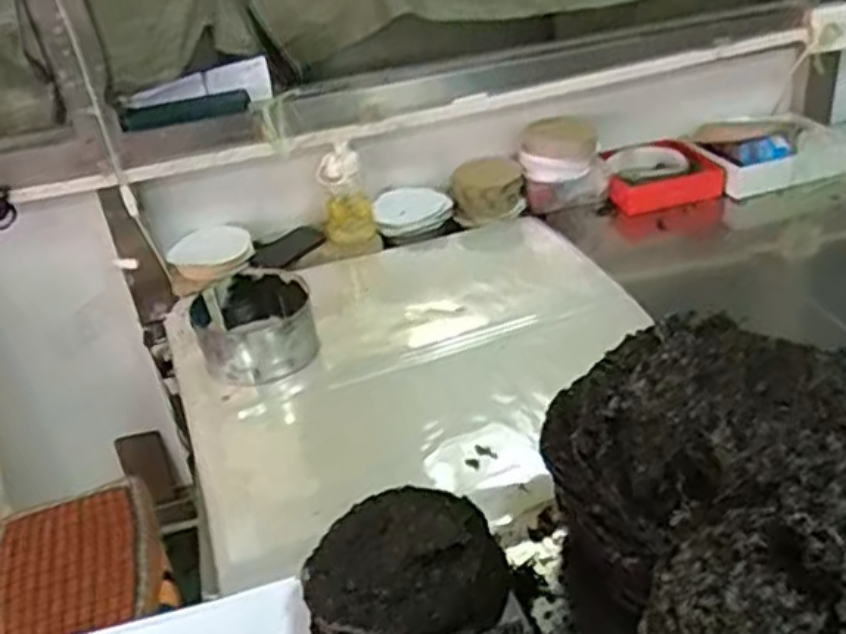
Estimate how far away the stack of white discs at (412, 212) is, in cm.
170.1
